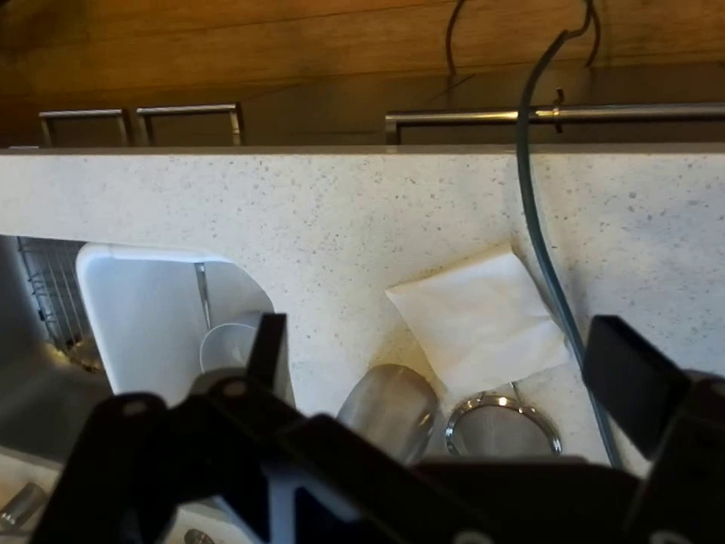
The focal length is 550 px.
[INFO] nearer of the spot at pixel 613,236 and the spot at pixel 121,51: spot at pixel 613,236
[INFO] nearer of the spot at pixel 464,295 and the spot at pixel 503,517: spot at pixel 503,517
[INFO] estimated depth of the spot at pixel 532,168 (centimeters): 42.3
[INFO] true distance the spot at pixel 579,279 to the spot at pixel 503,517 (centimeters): 38.7
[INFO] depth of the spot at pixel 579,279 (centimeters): 44.2
